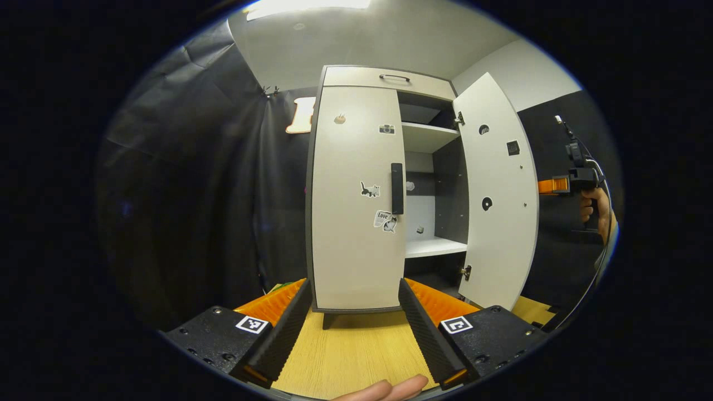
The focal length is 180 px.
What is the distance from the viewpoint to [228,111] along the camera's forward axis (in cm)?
50.2

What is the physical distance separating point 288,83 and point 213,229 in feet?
3.738

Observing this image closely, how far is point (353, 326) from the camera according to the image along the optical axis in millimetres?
481

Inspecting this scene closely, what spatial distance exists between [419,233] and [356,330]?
0.539 meters

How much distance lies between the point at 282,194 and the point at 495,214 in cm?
90.1

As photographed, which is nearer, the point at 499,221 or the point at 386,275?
the point at 499,221

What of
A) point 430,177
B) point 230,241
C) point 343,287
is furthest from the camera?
point 430,177

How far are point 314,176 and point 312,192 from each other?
0.047 meters

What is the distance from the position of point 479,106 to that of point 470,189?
0.997ft

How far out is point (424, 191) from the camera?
771 mm

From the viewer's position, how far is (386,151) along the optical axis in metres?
0.462

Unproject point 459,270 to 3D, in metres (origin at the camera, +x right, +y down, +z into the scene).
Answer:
(0.367, 0.275, 0.514)

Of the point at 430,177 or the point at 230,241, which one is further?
the point at 430,177

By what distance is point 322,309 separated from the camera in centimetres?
44.8

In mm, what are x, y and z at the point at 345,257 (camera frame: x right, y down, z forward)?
(-27, 163, 446)

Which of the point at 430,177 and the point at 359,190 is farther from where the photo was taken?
the point at 430,177

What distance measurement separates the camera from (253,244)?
2.696ft

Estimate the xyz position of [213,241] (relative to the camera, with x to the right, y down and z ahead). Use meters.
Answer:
(-0.542, 0.170, 0.505)

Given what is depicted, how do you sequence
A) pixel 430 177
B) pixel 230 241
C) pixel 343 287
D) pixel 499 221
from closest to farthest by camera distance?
pixel 499 221 → pixel 343 287 → pixel 230 241 → pixel 430 177

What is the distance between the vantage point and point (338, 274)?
44.5cm

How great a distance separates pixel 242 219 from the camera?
0.741 metres

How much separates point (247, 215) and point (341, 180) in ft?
2.076

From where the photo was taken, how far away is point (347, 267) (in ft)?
1.466
